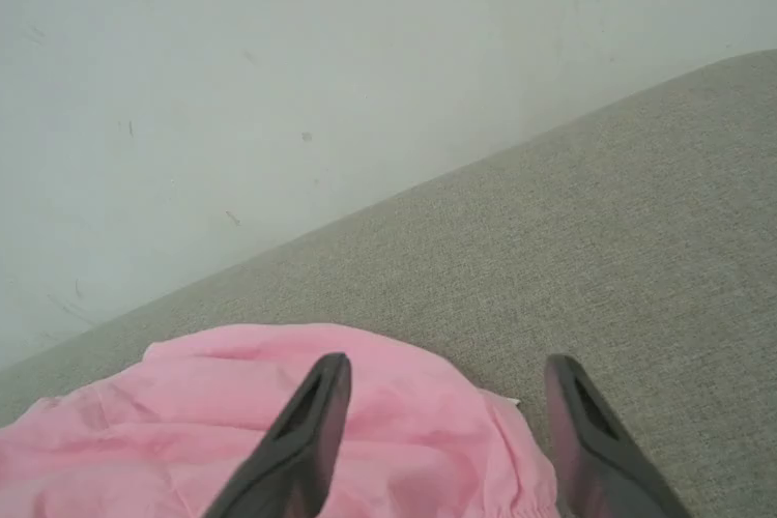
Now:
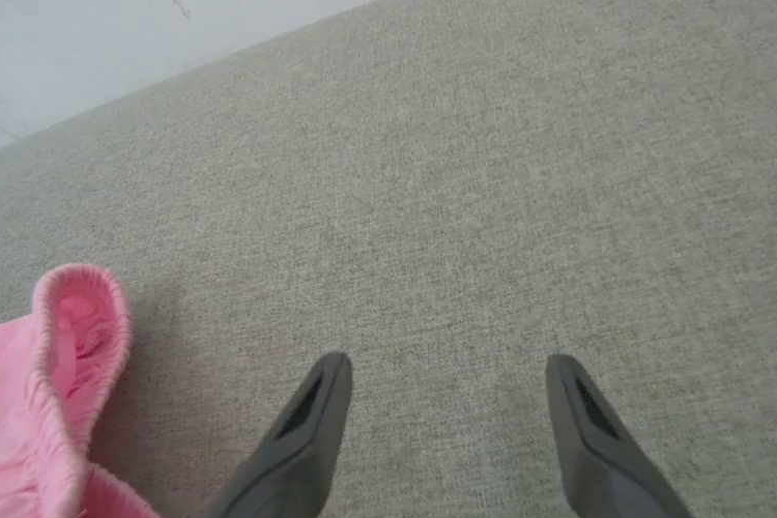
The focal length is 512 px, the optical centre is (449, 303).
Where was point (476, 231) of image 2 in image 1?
[445, 343]
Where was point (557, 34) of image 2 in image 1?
[498, 214]
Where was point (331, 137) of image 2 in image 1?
[347, 295]
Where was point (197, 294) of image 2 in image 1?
hidden
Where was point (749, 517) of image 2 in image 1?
hidden
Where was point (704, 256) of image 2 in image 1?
[590, 339]
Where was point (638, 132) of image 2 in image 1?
[549, 269]
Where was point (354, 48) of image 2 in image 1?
[363, 236]
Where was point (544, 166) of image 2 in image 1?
[489, 297]
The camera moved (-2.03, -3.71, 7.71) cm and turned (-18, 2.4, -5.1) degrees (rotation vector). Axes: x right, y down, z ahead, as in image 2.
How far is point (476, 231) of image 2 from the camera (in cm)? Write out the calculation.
Same point in image 1: (445, 343)
Lens distortion: small
Corrected for the turn = (445, 343) rotated by (18, -2.4, 5.1) degrees = (427, 178)
Disparity in y = 178 - 231 = -53 px
Pixels from centre = 178 - 303 = -125 px
Depth = (focal length · move down - pixels from centre · move ahead) / disparity = (512 · (-3.71) - (-125) · 7.71) / (-53) = (-1899.52 - (-963.75)) / (-53) = -935.77 / (-53) = 17.7 cm
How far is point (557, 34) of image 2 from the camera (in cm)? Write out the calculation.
Same point in image 1: (498, 214)
Lens distortion: small
Corrected for the turn = (498, 214) rotated by (18, -2.4, 5.1) degrees = (497, 38)
Disparity in x = 497 - 557 = -60 px
Pixels from centre = 497 - 449 = 48 px
Depth = (focal length · move right - pixels from centre · move ahead) / disparity = (512 · (-2.03) - 48 · 7.71) / (-60) = (-1039.36 - 370.08) / (-60) = -1409.44 / (-60) = 23.5 cm
